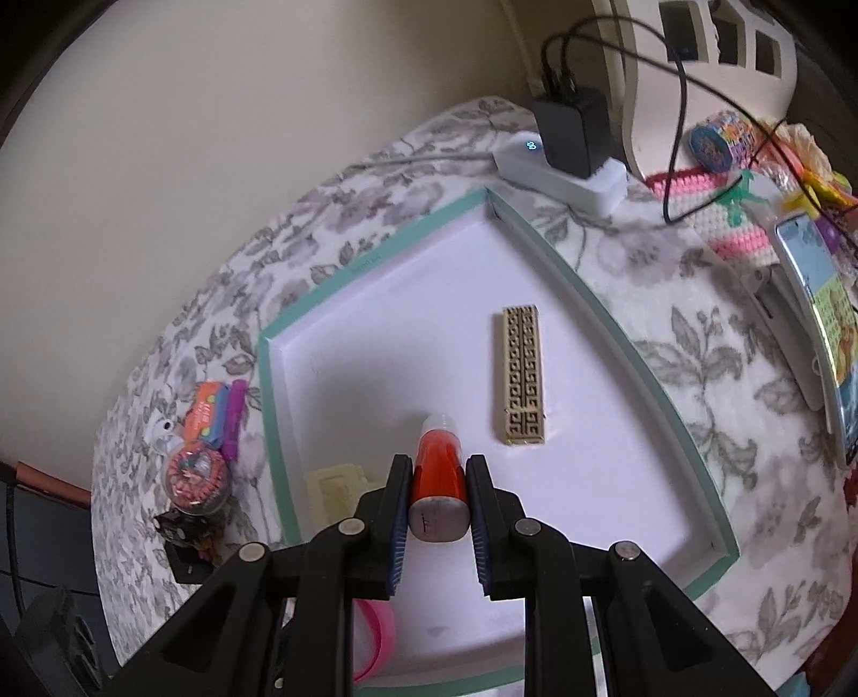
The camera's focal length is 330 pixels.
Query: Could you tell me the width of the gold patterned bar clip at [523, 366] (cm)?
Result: 2.0 centimeters
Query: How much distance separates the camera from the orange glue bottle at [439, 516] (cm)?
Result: 9.8 centimeters
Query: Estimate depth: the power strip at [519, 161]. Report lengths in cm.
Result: 22.8 centimeters
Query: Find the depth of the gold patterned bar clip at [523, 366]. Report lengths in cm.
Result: 17.5 centimeters
